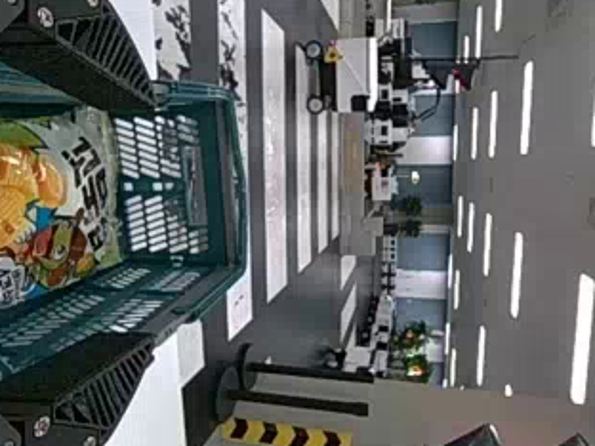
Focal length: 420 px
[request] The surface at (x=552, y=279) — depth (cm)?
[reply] 454.7
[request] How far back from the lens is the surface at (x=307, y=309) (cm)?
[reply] 468.1
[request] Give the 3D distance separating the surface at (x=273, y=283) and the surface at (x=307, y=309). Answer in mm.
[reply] 1365
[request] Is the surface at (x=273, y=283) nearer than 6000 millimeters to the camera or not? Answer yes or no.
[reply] Yes
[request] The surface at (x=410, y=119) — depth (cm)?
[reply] 977.1
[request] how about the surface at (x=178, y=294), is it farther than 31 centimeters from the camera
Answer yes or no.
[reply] Yes
